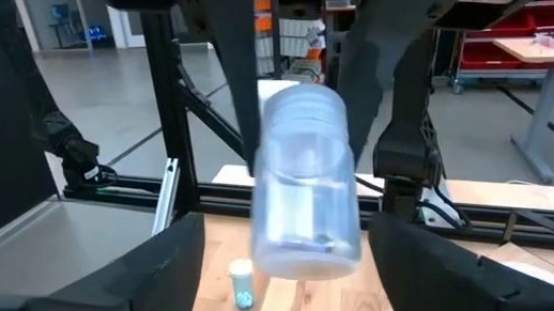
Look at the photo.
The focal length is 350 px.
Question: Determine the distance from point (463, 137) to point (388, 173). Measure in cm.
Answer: 272.7 cm

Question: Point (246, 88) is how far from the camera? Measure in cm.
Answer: 12.6 cm

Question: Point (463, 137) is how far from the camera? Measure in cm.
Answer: 286.6 cm

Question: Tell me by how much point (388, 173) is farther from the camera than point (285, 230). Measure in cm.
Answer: 39.5 cm

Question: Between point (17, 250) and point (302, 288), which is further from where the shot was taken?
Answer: Point (17, 250)

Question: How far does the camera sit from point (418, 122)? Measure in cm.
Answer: 45.7 cm

